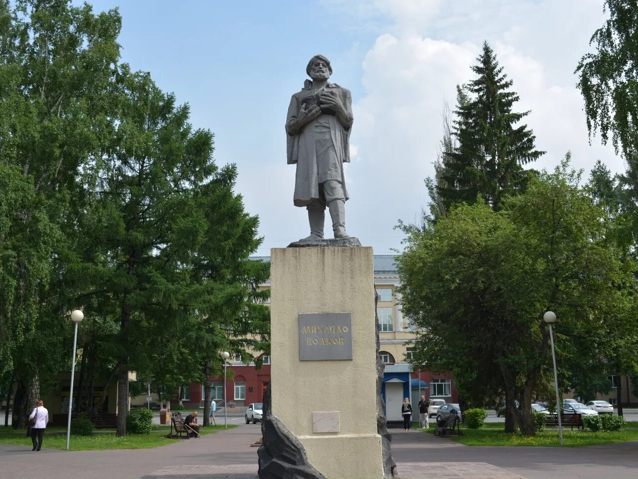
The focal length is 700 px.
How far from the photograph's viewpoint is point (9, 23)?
27.4m

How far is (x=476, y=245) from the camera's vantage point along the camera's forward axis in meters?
23.4

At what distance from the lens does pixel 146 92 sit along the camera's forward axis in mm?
30069

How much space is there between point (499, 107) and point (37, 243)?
24129 millimetres

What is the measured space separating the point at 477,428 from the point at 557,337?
8.01 m

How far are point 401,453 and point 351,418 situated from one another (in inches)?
385

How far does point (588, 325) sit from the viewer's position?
76.3 feet

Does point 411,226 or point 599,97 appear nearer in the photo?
point 599,97

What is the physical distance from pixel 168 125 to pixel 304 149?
19.9 m

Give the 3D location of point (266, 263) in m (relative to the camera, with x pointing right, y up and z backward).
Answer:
(-2.54, -1.15, -34.02)

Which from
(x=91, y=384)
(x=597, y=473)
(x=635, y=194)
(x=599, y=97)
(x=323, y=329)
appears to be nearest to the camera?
(x=323, y=329)

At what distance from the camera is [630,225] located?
62.0 feet

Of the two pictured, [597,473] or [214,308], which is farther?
[214,308]

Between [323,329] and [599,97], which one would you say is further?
[599,97]

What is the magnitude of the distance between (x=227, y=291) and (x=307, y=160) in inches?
689

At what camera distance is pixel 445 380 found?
64.2 meters

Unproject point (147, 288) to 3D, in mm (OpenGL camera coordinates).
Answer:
(-6596, -1867, -26883)

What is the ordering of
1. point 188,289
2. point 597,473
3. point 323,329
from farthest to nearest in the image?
point 188,289 > point 597,473 > point 323,329

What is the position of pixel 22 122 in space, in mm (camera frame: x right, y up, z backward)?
(-10204, 4019, -24132)

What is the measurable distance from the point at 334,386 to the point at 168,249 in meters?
19.0

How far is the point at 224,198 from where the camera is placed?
2804 cm

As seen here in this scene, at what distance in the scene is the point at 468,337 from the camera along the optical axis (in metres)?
24.8

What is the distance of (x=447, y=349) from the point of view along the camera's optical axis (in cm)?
2486
